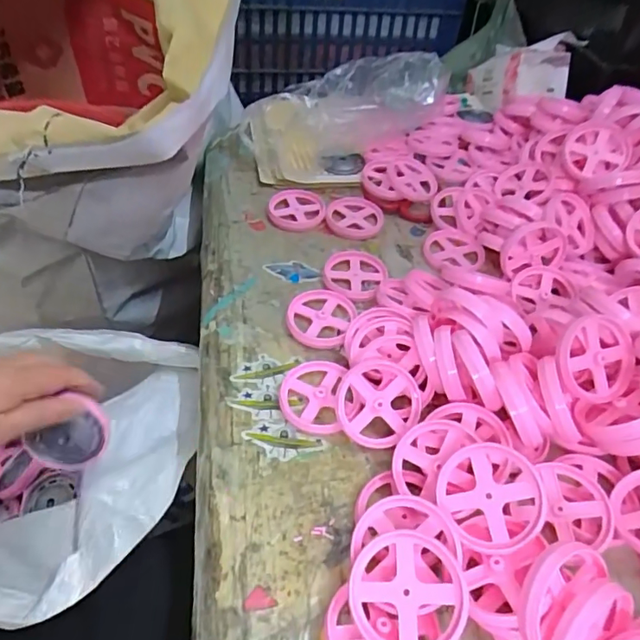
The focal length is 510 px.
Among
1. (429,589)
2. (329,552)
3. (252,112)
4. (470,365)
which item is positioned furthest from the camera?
(252,112)

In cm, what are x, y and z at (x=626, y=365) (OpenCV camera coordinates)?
(23.1, 3.4, 38.6)

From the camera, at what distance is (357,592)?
291mm

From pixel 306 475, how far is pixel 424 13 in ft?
3.793

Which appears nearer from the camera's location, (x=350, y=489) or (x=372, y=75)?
(x=350, y=489)

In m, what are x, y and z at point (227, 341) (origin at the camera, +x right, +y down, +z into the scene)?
(-0.082, 0.019, 0.453)

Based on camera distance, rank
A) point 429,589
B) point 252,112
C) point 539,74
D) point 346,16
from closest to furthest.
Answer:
point 429,589, point 252,112, point 539,74, point 346,16

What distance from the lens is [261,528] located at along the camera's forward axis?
34.4cm

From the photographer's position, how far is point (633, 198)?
55.2cm

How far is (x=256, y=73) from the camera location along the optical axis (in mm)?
1195

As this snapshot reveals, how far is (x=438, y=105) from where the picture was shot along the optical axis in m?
0.744

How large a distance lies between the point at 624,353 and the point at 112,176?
18.50 inches

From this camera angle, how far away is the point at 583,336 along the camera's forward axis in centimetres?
38.0

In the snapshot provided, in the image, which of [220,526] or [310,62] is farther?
[310,62]

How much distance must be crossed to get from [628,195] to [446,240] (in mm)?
197

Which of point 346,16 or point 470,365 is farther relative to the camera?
point 346,16

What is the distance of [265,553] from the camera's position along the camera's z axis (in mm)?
333

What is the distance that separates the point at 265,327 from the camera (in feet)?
1.542

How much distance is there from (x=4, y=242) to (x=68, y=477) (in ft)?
0.839

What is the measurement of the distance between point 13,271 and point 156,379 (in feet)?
0.716

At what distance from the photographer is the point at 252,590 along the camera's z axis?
317 mm

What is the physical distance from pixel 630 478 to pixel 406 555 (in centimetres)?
18.0

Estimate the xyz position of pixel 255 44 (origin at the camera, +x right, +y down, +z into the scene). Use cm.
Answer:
(-14.4, -61.7, 114.9)
